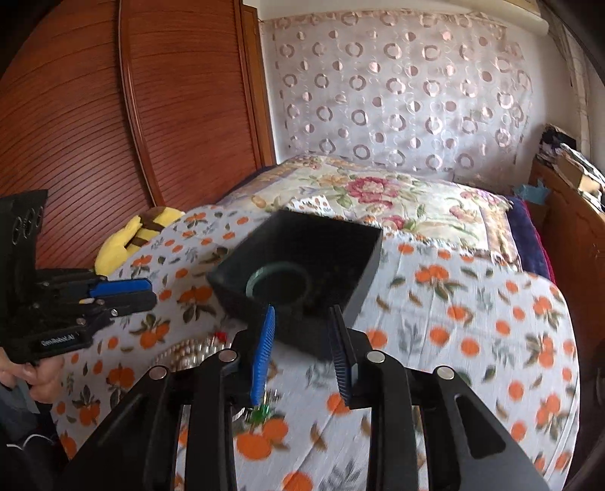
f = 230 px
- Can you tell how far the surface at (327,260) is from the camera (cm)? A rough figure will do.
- 26 cm
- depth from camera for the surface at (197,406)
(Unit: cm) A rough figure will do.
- 5 cm
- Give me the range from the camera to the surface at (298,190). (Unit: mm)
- 1069 mm
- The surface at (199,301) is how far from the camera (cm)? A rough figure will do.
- 25 cm
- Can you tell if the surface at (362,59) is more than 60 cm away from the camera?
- yep
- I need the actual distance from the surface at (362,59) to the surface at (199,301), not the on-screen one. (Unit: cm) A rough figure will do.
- 209 cm
